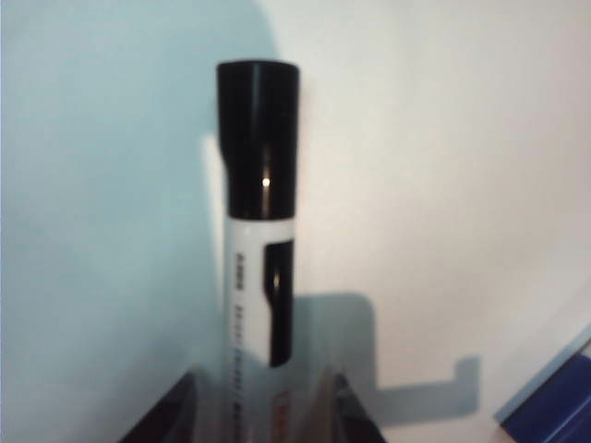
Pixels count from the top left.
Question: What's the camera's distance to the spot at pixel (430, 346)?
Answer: Roughly 112 millimetres from the viewpoint.

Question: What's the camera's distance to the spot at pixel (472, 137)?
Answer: Roughly 102 millimetres from the viewpoint.

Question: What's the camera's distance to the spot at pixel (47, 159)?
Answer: Roughly 88 millimetres from the viewpoint.

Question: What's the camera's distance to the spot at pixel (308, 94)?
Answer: Roughly 94 millimetres from the viewpoint.

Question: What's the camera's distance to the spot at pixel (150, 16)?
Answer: Roughly 86 millimetres from the viewpoint.

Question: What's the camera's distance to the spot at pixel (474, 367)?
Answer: Roughly 115 millimetres from the viewpoint.

